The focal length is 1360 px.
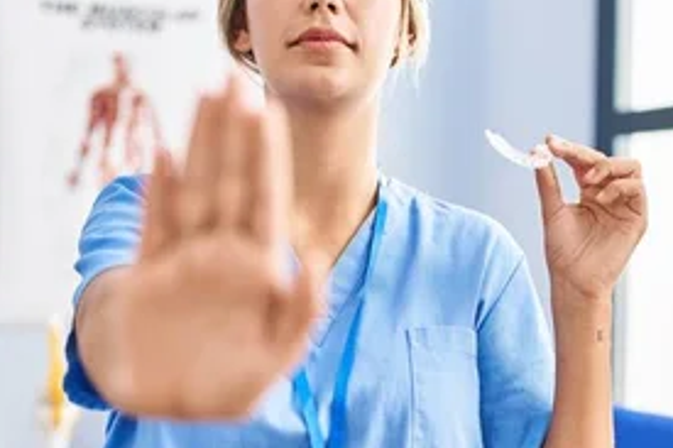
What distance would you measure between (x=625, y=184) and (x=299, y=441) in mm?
321

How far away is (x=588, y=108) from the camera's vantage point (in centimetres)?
285

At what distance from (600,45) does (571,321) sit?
1.86 m

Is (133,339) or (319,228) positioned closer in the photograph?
(133,339)

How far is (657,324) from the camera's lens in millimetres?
2725

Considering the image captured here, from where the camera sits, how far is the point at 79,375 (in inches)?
39.2

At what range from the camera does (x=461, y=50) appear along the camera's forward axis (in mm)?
3249

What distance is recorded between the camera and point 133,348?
22.4 inches

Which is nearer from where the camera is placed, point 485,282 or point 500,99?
point 485,282

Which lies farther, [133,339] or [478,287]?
[478,287]

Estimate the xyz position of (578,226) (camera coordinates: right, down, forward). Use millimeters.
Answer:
(195, 2, 1097)

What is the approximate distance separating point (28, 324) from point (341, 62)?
197 centimetres

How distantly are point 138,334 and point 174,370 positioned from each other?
0.07ft

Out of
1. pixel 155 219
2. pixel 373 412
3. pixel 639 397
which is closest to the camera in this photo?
pixel 155 219

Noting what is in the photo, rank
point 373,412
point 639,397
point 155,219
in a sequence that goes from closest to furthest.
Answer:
1. point 155,219
2. point 373,412
3. point 639,397

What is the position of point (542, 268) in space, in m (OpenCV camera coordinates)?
(0.44, 0.10, 2.94)

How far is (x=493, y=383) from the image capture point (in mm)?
1115

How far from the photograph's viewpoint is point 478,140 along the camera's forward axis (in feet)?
10.5

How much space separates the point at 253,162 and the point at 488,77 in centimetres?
270

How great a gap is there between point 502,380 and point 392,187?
0.20 metres

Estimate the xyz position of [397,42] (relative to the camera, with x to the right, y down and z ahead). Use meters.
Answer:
(0.05, -0.15, 1.14)

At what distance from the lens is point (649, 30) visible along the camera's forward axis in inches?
110

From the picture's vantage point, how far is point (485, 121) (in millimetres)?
3191
